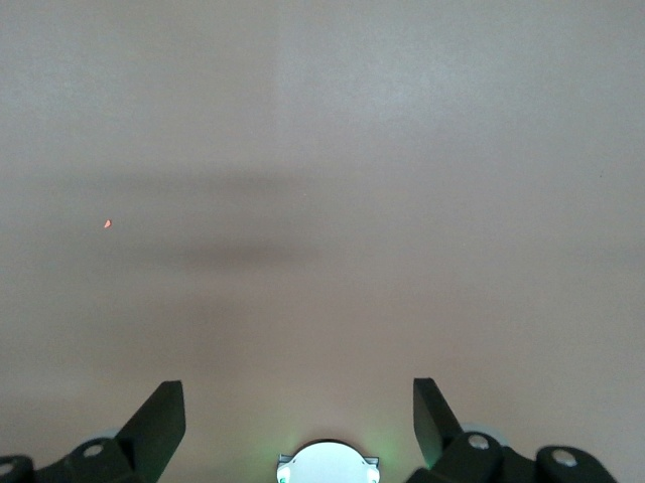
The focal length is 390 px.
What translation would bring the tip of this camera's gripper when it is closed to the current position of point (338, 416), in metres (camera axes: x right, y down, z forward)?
(0.034, 0.253, 0.537)

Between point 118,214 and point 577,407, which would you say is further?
point 577,407

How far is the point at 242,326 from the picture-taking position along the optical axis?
2.124 ft

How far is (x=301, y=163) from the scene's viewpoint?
1.864 feet

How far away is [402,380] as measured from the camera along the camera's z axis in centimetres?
67.8

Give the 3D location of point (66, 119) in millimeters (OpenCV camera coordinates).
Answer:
(-369, -177, 550)

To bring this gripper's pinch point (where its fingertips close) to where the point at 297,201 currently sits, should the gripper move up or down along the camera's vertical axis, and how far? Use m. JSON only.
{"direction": "up", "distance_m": 0.122}

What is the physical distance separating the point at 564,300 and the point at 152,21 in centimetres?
74.2

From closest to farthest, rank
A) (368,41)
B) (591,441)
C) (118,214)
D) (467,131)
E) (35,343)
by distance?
(368,41)
(467,131)
(118,214)
(35,343)
(591,441)

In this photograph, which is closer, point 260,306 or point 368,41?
point 368,41

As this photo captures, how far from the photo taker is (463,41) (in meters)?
0.520

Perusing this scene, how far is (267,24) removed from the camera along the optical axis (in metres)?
0.514

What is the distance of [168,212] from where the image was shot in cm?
59.1

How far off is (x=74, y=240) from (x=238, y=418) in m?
0.410

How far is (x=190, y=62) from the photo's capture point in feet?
1.733

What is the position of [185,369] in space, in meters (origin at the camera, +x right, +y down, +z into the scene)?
(-0.241, 0.220, 0.673)

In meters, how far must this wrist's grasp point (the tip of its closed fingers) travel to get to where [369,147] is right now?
0.450

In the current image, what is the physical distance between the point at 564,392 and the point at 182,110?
30.89 inches

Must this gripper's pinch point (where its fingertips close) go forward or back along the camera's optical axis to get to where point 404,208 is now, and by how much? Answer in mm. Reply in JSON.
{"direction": "forward", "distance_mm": 424}

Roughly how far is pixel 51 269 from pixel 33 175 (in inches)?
5.87

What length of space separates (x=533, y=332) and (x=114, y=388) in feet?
2.403

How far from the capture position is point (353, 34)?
51.7 centimetres

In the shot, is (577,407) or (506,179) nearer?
(506,179)

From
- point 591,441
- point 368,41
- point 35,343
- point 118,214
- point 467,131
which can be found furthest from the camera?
point 591,441

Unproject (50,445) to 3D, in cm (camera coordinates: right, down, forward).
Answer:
(-51.4, 38.0, 72.5)

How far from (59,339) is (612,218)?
3.001 ft

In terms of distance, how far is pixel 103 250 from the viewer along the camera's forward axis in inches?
23.96
